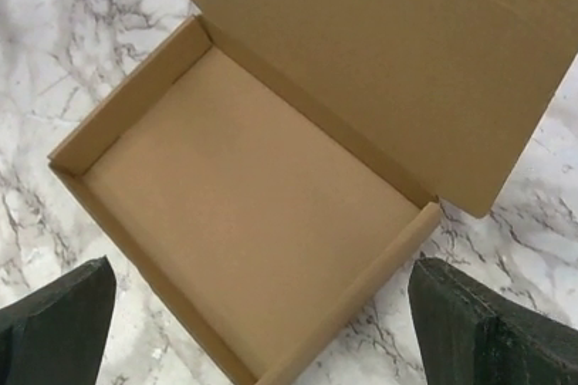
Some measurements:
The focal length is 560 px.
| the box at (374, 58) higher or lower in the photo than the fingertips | higher |
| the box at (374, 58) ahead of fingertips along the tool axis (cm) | 13.6 |
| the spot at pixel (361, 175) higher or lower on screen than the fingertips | higher |
